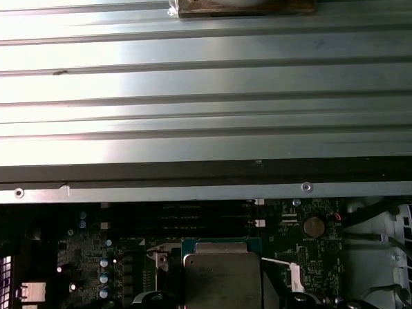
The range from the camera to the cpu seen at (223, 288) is 13.8 cm.
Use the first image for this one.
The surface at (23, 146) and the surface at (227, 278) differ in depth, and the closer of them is the surface at (227, 278).
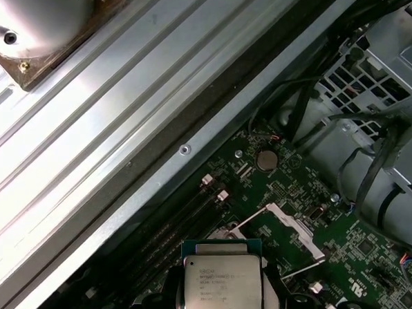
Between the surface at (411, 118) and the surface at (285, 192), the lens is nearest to the surface at (411, 118).
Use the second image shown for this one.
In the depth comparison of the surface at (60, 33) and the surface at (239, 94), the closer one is the surface at (239, 94).
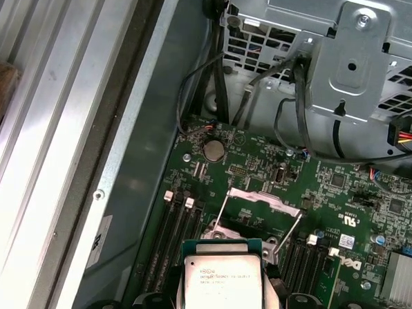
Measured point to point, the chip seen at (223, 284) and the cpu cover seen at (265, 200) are 8.2 cm apart.
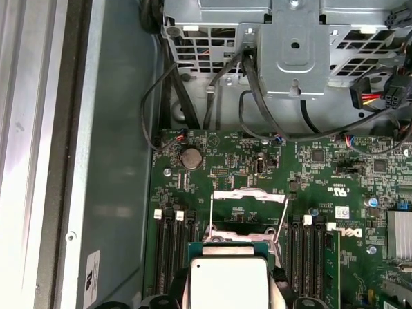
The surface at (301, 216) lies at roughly 25.2 cm from the camera.
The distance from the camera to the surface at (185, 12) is 20.5 cm.
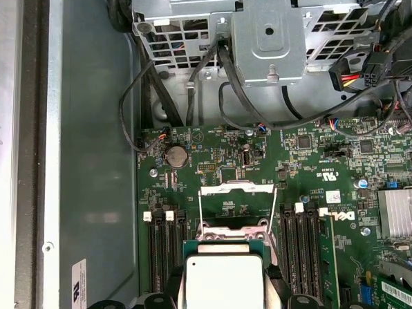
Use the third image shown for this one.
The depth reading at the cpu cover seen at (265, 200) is 21.2 cm.
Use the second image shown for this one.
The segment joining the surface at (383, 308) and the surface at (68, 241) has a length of 27.8 cm.
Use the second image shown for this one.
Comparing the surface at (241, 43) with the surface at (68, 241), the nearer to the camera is the surface at (68, 241).
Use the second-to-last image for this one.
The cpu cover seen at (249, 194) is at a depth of 24.7 cm.
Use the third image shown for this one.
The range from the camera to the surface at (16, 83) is 30.5 cm.
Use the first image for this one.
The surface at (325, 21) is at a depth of 31.3 cm.
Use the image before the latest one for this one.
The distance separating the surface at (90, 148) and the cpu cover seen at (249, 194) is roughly 15.8 cm.
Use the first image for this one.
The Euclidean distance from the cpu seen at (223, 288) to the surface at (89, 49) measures 30.0 cm.
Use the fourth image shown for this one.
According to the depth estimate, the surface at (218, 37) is 22.2 cm from the camera.
